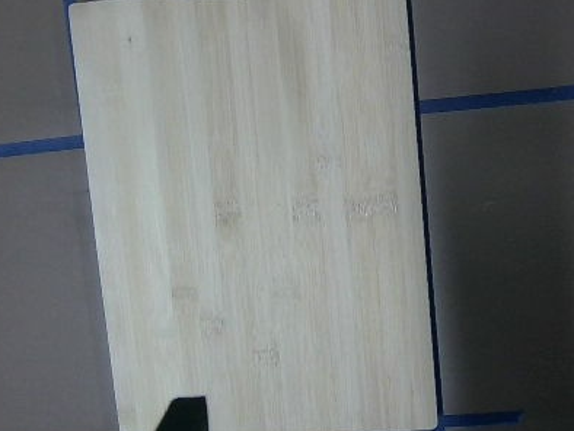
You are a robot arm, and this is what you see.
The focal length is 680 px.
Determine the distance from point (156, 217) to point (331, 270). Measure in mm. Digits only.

132

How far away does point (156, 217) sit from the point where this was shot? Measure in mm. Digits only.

502

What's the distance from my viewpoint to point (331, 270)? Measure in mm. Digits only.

489

